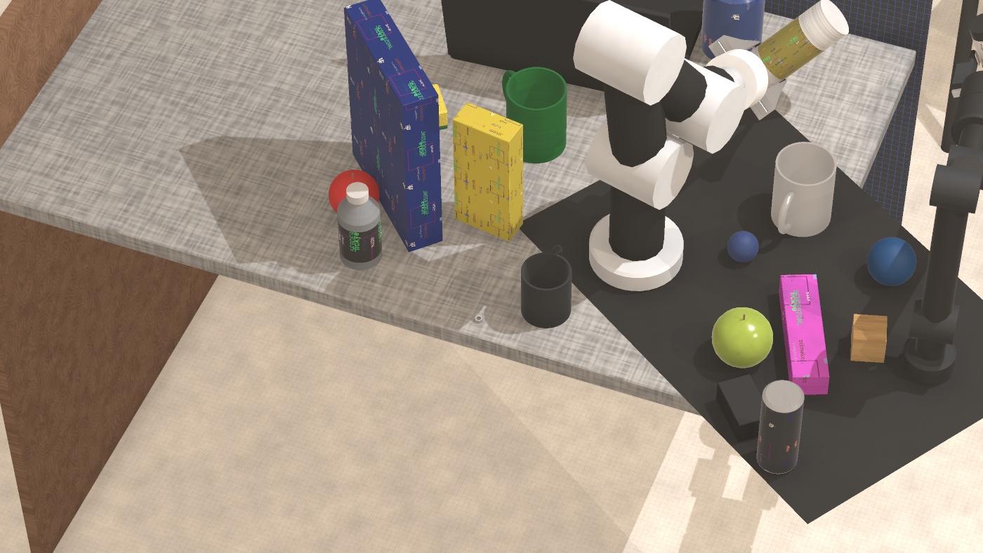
Query: Check the photo: how much farther is the spot at pixel (x=98, y=431) than the can at (x=780, y=427)? Measure in centimeters. Roughly is fine.
Result: The gap is 115 centimetres.
Query: Please estimate how far the can at (x=780, y=427) lies from the bottle at (x=801, y=41). Measure in centimeters. Roughly is fine.
Result: That's roughly 64 centimetres.
Query: How far would I have to move to get from the mug at (x=803, y=189) to the box at (x=394, y=123) in a straight line? Measure in centimeters. Roughly is fine.
Result: Around 57 centimetres.
